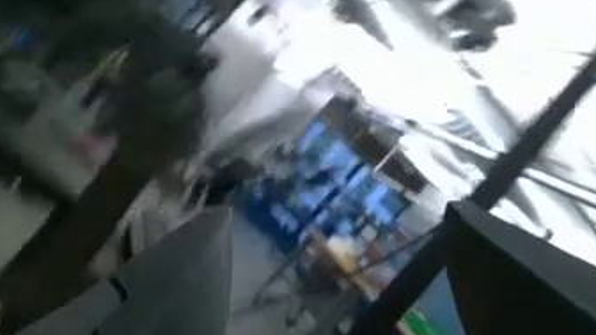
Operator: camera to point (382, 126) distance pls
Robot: roughly 4.92 metres
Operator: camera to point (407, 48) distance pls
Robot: roughly 4.76 metres
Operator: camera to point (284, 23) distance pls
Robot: roughly 4.66 metres
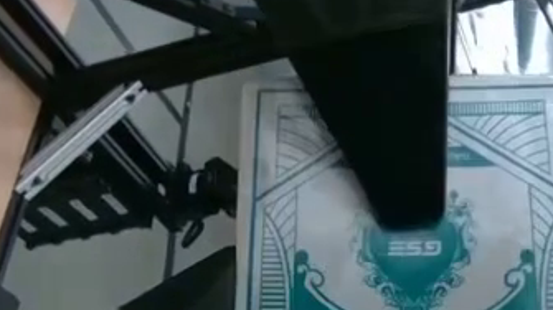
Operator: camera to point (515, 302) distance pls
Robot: roughly 0.09 metres
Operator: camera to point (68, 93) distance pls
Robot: roughly 0.58 metres
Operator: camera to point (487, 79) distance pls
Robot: roughly 0.10 metres
